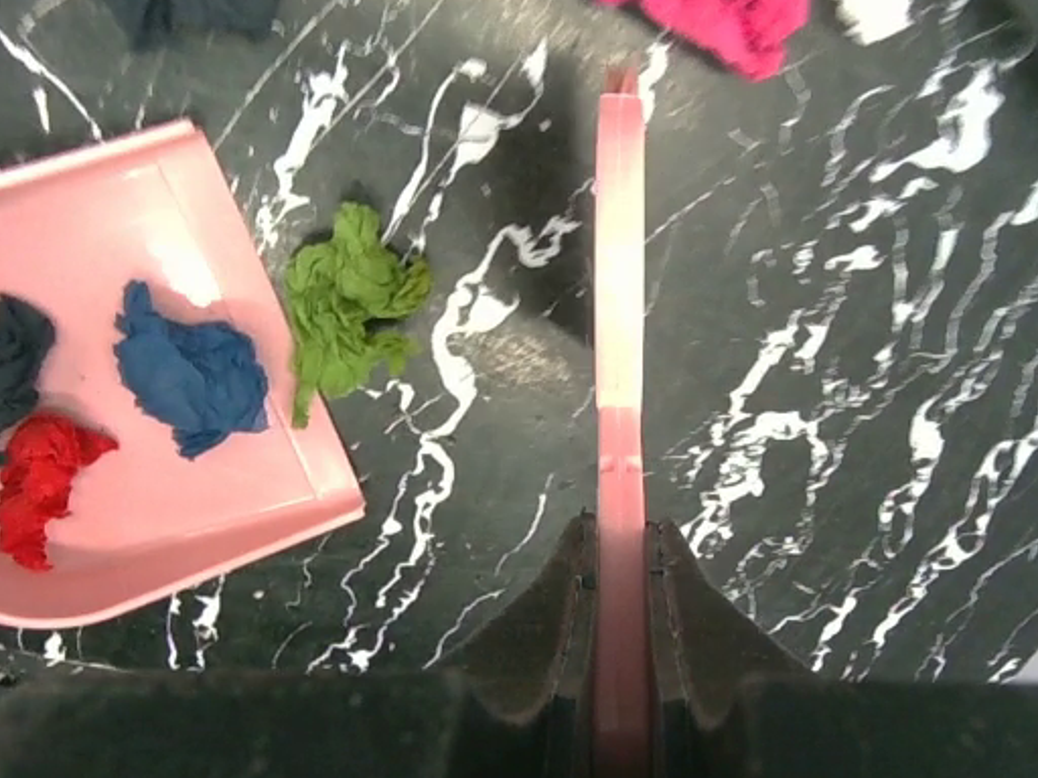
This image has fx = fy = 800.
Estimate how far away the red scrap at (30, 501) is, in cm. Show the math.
True size: about 5.1 cm
Opposite edges: (2, 552), (74, 423)
Apparent size = sqrt((74 - 2)^2 + (552 - 423)^2) = 148 px
Distance from the camera = focal length * true size / apparent size = 800 * 5.1 / 148 = 27.6 cm
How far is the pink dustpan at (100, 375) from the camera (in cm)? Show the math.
True size: about 14.4 cm
Opposite edges: (18, 170), (185, 585)
Apparent size = sqrt((185 - 18)^2 + (585 - 170)^2) = 447 px
Distance from the camera = focal length * true size / apparent size = 800 * 14.4 / 447 = 25.8 cm
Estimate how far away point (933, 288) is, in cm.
33.9
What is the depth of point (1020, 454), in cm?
40.0
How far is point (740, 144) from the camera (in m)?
0.29
